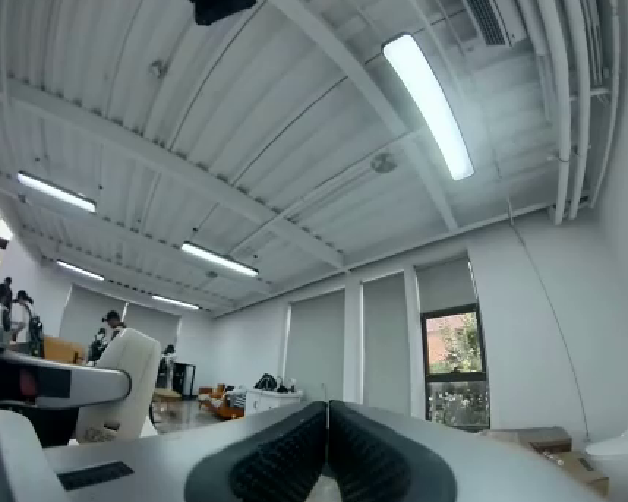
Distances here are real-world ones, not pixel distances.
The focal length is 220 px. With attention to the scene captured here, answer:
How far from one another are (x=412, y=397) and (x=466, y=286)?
1.702m

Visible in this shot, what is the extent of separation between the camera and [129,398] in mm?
117

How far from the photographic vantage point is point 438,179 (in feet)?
7.663

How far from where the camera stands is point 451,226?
2.653m

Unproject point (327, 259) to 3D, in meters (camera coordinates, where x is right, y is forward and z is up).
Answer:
(0.219, 3.683, -0.143)

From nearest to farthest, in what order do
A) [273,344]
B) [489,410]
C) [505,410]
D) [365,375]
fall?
[505,410], [489,410], [365,375], [273,344]

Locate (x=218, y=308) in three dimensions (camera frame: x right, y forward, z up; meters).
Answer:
(-2.513, 5.423, -1.436)

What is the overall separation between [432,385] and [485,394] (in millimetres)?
711

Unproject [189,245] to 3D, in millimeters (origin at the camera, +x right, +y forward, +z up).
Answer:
(-1871, 3138, 133)

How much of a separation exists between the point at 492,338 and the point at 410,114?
2520 millimetres

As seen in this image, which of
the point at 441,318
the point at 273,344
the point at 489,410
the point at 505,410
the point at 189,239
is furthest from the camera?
the point at 273,344

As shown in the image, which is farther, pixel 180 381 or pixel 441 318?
pixel 180 381

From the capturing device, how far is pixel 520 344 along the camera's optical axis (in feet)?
5.647

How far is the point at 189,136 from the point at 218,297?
15.028 ft

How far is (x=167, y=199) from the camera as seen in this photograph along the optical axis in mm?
2847

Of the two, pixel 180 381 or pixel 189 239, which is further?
pixel 180 381

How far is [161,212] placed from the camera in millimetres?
3083

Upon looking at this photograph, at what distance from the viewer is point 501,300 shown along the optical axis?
82.59 inches

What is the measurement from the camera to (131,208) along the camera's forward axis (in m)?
2.993

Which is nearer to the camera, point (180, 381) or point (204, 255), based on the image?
point (204, 255)

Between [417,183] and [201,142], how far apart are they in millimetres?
2415

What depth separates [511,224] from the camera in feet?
7.649

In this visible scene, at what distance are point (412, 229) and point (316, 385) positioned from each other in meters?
3.169
